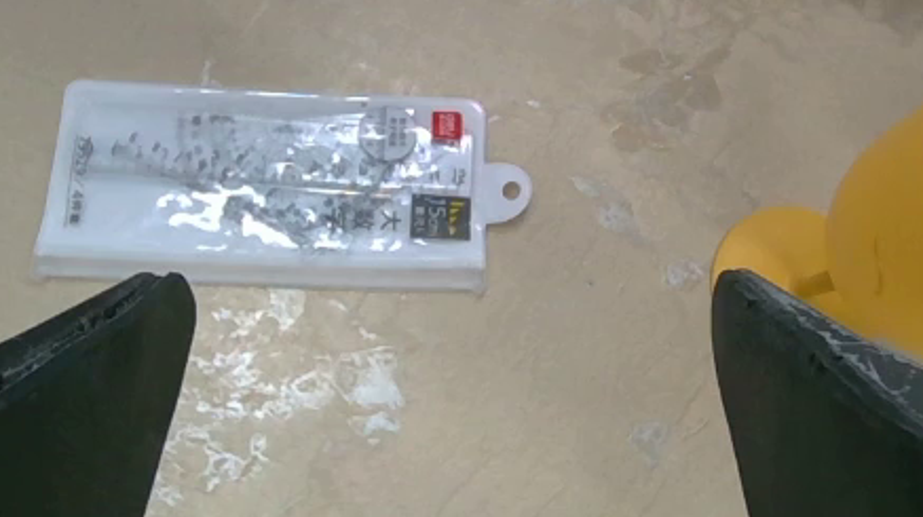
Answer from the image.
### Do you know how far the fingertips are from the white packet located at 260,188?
The separation between the fingertips and the white packet located at 260,188 measures 0.239 metres.

